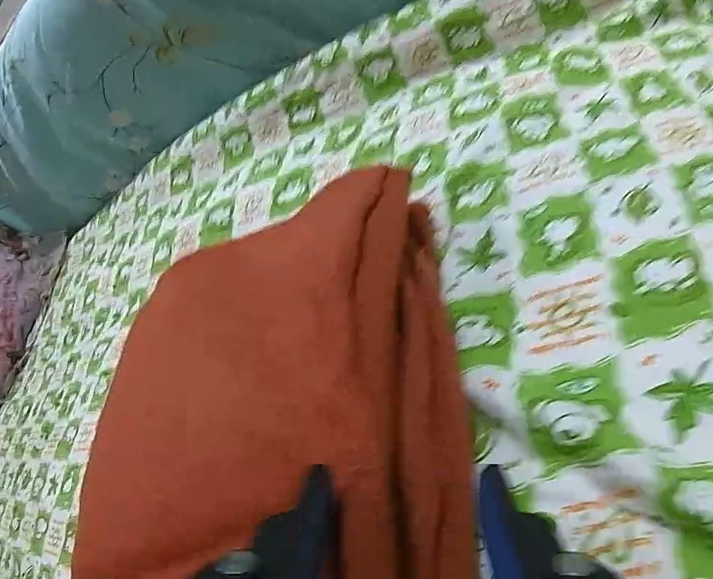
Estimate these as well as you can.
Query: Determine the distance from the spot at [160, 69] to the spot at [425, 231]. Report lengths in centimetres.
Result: Estimated: 39 centimetres.
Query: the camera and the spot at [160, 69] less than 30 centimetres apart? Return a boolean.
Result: False
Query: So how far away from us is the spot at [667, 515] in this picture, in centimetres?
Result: Depth: 9 centimetres.
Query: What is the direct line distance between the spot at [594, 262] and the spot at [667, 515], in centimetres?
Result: About 11 centimetres, straight-line.
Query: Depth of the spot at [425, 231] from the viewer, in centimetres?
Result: 24 centimetres from the camera.
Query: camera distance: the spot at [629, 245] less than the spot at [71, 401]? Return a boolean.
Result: True
